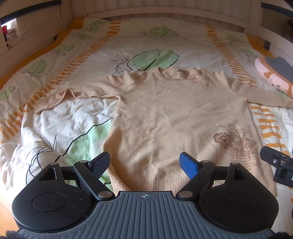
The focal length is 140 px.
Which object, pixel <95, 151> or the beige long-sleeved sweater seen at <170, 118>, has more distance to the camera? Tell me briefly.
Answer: The beige long-sleeved sweater seen at <170, 118>, by depth.
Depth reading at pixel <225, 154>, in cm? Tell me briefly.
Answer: Somewhere near 24.1 centimeters.
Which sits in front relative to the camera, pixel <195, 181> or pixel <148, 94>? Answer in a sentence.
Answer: Pixel <195, 181> is closer to the camera.
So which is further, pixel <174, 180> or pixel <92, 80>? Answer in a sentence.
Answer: That's pixel <92, 80>.
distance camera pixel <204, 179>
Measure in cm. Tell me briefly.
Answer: Roughly 7.4 centimeters.
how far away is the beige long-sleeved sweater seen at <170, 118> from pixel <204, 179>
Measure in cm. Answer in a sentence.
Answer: It's about 25.2 centimeters.
